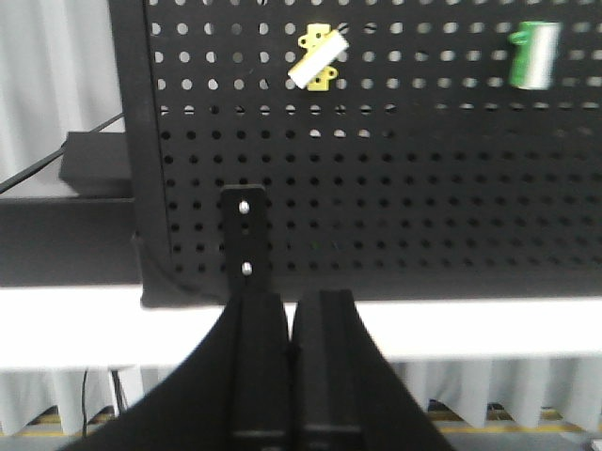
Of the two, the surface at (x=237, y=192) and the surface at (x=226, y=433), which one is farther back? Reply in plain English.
The surface at (x=237, y=192) is the farther one.
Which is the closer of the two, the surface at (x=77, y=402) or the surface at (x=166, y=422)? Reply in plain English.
Pretty sure it's the surface at (x=166, y=422).
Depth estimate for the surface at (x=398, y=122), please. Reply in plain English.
Approximately 0.295 metres.
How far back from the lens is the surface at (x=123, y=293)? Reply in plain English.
It's 0.359 metres away.
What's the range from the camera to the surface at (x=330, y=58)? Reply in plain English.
Roughly 0.264 metres.
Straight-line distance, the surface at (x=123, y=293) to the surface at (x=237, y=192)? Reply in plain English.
0.132 metres
